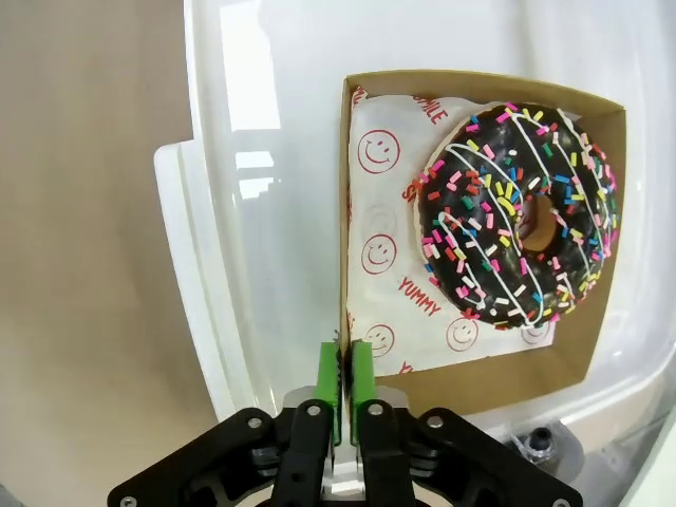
**Looking from the camera, how much further away is the spot at pixel x=40, y=248 than the spot at pixel x=195, y=481 in centimeters?**
7.0 centimeters

**please estimate depth for the cardboard tray at x=481, y=89
(in centimeters)**
13.1 centimeters

**The sprinkled donut at x=475, y=223 — depth in centimeters?**
13.1 centimeters

**Depth to the spot at pixel x=152, y=273, please. (in centimeters)**
16.4 centimeters

**Measure the straight-line distance from the cardboard tray at x=481, y=89 to the sprinkled donut at x=475, y=223. (in centimeters)**
5.3 centimeters

**Under 19 centimeters from the camera, the spot at pixel x=296, y=457? (Y/N)**
Y

**Not the pixel distance, the real one: how far is the spot at pixel x=195, y=481 from the spot at pixel x=400, y=36 in centimeters?**
17.4 centimeters

